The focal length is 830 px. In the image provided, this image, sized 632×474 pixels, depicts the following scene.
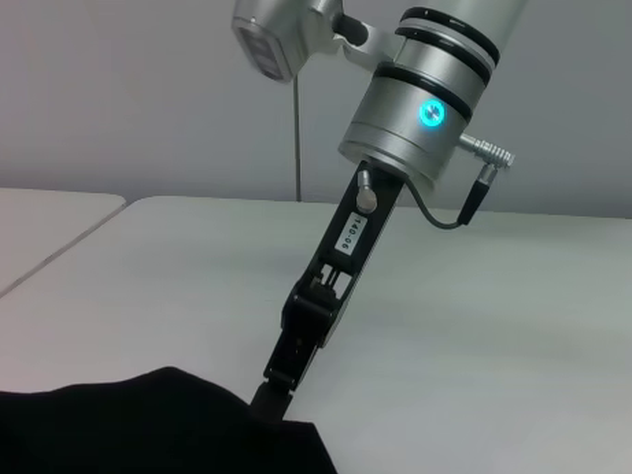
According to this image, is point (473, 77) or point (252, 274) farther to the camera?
point (252, 274)

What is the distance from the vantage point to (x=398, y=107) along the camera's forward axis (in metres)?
0.389

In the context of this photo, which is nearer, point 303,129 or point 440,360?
point 440,360

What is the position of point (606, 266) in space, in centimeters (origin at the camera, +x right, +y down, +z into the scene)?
(22.5, 2.3, 64.2)

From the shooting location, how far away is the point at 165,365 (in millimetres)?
513

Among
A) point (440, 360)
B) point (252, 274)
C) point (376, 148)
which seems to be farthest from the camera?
point (252, 274)

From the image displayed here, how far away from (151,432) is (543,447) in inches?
7.79

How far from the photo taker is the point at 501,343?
52.8 cm

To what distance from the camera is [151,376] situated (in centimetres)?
48.3

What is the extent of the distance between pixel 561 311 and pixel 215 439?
26.9cm

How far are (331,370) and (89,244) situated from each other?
0.293 m

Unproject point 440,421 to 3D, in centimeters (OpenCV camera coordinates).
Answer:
(6.7, 9.9, 44.7)

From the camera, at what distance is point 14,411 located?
451mm

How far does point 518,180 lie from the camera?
77.6cm

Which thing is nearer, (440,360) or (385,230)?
(440,360)

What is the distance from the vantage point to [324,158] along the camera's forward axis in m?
0.805

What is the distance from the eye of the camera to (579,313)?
0.567 m

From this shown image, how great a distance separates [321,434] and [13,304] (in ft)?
0.894

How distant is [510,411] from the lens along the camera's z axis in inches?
17.86

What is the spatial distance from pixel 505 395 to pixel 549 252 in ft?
0.766

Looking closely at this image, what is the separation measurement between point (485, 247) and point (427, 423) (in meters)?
0.271

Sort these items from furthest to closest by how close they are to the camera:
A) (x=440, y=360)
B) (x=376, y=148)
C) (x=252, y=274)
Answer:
(x=252, y=274)
(x=440, y=360)
(x=376, y=148)

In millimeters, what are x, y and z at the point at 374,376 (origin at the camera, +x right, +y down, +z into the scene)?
(35, 82, 494)
